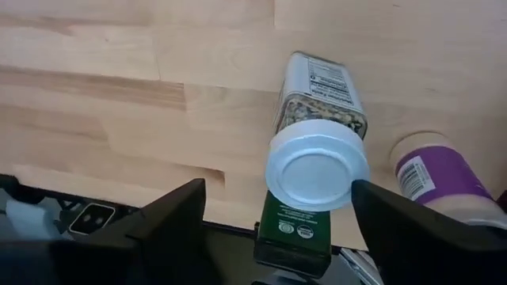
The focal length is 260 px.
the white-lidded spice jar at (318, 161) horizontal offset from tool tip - 0.6 in right
